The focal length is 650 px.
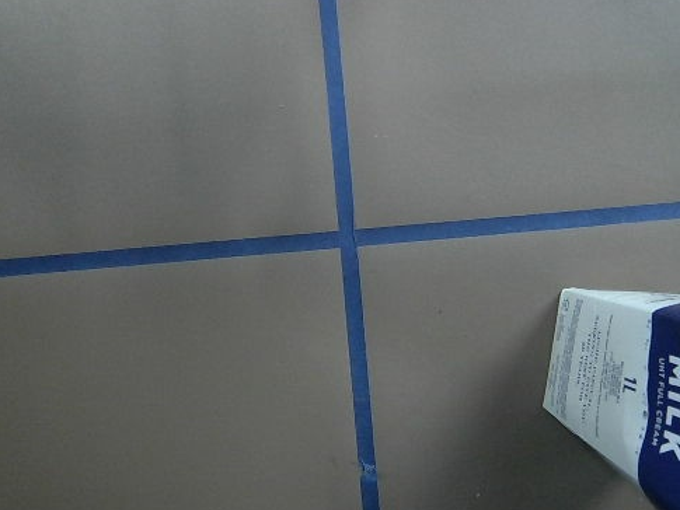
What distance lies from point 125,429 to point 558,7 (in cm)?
34.4

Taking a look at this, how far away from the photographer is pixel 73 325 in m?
0.374

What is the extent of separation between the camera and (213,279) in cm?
37.3

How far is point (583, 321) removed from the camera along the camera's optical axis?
334 millimetres

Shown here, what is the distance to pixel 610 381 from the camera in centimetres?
29.5

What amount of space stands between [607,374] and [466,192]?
0.411 ft

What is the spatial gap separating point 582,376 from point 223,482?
206mm

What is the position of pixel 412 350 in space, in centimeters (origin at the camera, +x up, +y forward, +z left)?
(-5.5, 37.3, -4.2)

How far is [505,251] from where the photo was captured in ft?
1.214

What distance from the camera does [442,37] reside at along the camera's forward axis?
0.365 metres

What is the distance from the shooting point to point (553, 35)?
365mm

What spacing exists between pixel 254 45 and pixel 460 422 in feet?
0.802

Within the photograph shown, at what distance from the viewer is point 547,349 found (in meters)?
0.373

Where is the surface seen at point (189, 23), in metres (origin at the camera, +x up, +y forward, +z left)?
(0.131, 0.367, 0.085)

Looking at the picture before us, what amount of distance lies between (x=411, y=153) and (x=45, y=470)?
27.5cm

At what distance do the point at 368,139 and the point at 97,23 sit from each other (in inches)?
6.55

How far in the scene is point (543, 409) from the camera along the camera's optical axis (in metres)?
0.374

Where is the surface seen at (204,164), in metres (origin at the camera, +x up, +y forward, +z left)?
(0.051, 0.370, 0.077)
